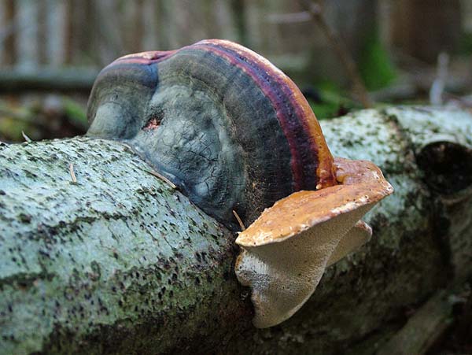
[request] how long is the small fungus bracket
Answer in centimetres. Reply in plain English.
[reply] Estimated 10.2 centimeters.
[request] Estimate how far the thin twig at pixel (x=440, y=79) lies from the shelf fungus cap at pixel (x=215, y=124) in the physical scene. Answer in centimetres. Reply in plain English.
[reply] Approximately 47.2 centimeters.
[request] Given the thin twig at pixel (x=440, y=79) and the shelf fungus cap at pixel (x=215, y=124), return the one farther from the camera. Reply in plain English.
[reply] It's the thin twig.
